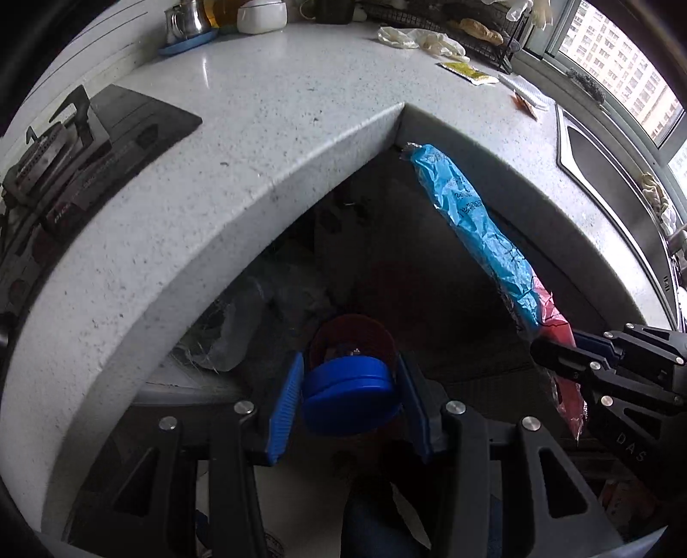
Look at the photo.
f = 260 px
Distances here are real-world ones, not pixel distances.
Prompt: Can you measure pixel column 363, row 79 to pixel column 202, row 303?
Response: about 23.8 centimetres

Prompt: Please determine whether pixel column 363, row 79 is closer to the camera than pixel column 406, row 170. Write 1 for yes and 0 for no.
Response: 1

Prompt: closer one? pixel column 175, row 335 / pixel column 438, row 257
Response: pixel column 175, row 335

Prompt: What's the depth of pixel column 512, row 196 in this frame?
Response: about 18.1 centimetres

